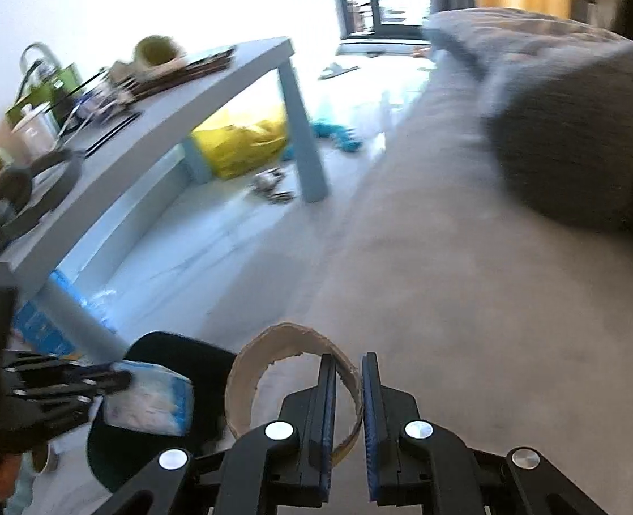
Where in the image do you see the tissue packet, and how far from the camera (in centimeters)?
(152, 404), 25.1 centimeters

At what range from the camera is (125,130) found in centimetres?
47.5

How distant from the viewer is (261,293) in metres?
0.794

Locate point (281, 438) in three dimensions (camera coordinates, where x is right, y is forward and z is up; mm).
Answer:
(-9, 73, -42)

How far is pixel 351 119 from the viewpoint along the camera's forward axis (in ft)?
4.190

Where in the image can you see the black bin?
[180, 350]

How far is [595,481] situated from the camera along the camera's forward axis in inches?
3.79

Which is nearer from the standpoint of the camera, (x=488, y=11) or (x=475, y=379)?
(x=475, y=379)

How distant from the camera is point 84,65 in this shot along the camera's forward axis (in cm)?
68.6

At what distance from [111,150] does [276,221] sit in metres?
0.558

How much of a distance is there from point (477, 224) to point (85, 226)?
0.441 m

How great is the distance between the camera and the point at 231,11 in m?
1.121

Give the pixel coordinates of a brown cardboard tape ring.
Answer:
[253, 376]

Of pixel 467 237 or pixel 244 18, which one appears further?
pixel 244 18

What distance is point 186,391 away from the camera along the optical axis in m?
0.271

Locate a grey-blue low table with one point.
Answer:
(169,129)

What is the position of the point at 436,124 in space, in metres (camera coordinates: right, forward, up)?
(0.121, 0.328, 0.140)

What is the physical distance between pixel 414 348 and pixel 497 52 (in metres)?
0.376

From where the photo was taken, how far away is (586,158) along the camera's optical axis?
0.153 metres

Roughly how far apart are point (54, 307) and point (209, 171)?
865mm

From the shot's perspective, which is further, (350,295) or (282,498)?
(350,295)
